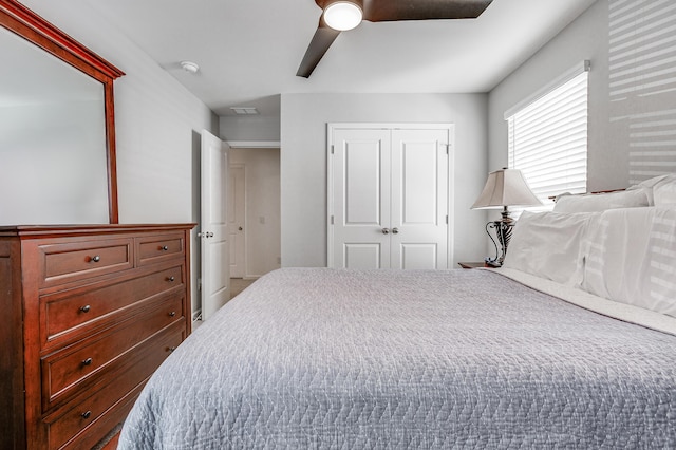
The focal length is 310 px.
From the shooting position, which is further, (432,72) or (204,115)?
(204,115)

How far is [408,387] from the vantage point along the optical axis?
63 cm

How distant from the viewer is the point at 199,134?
3.63 m

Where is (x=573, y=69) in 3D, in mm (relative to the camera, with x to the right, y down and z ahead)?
(1592, -1055, 2131)

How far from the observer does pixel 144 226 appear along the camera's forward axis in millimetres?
1724

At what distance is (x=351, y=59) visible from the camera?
270cm

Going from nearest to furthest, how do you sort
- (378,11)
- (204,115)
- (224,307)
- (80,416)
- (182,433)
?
(182,433), (224,307), (80,416), (378,11), (204,115)

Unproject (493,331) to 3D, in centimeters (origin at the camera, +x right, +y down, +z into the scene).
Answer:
(41, 28, 84)

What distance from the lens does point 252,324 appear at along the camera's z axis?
34.9 inches

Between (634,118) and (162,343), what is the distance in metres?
3.01

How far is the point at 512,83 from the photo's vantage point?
2.95 meters

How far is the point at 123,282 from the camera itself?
1577mm

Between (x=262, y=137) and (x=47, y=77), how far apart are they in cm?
270

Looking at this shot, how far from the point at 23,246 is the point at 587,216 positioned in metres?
2.23

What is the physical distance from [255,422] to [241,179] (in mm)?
5392

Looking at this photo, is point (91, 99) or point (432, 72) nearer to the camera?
point (91, 99)

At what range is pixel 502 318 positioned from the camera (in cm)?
96

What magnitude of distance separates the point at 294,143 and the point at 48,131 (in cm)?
215

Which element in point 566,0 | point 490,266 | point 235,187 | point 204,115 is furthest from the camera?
point 235,187

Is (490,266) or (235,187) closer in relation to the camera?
(490,266)

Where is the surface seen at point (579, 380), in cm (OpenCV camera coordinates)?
(48, 31, 63)

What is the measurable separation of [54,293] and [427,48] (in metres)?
2.78

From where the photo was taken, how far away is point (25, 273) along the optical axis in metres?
1.11
